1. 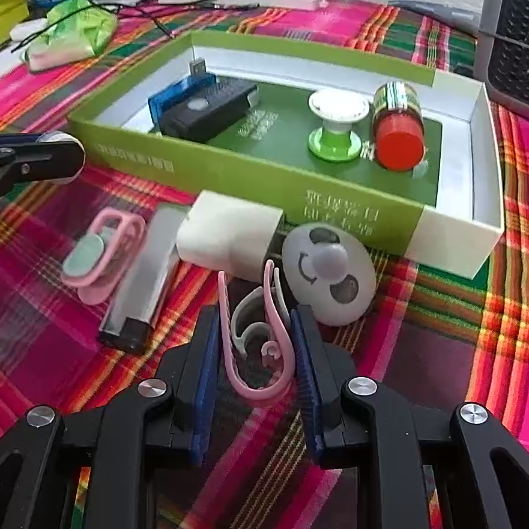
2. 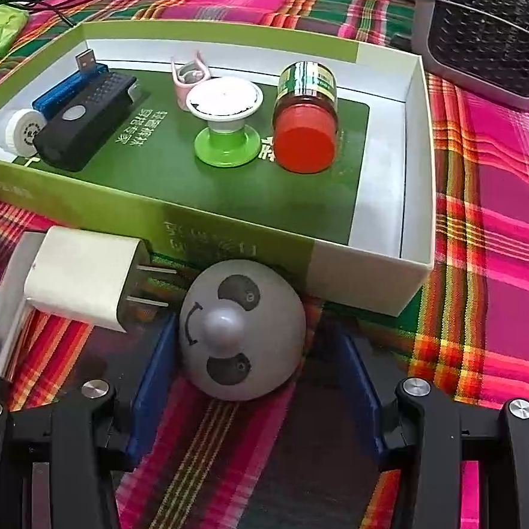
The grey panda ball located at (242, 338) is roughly 0.04 m across.
